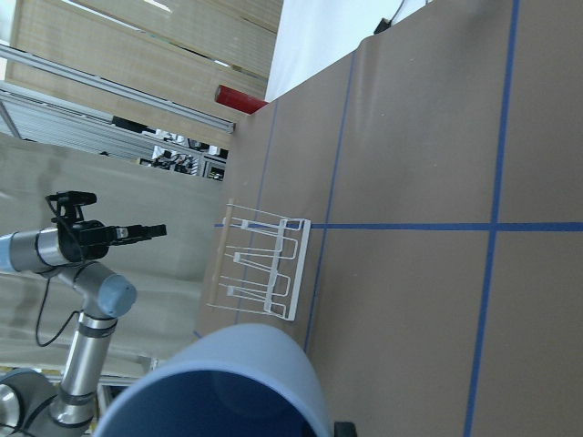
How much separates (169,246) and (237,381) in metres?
1.91

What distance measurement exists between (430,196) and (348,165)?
25.0cm

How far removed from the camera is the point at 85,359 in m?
0.80

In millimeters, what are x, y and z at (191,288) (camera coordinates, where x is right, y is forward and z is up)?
(-498, 2094, -355)

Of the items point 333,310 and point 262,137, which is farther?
point 262,137

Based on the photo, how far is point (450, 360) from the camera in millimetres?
541

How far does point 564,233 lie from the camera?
0.45 m

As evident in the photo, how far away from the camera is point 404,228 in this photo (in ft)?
2.21

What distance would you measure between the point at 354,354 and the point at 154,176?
1603 millimetres

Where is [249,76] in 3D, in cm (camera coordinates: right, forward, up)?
(-20.8, 205.0, 68.8)

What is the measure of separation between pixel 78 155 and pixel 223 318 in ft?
3.73

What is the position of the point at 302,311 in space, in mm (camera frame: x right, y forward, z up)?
(24, 893, -202)

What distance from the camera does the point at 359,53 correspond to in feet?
2.99

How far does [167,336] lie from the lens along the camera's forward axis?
2.04m

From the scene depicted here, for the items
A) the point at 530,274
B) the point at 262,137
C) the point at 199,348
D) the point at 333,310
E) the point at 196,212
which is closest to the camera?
the point at 199,348

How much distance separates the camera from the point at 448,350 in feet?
1.79

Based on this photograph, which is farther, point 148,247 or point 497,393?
point 148,247

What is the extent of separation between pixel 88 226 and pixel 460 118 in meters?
0.66

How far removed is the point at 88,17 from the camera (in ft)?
5.64

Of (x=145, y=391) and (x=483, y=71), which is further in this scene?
(x=483, y=71)

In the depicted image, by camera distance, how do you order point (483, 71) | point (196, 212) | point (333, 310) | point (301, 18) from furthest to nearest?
point (196, 212)
point (301, 18)
point (333, 310)
point (483, 71)

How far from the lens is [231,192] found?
1493 millimetres

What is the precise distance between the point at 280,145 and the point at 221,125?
0.48m
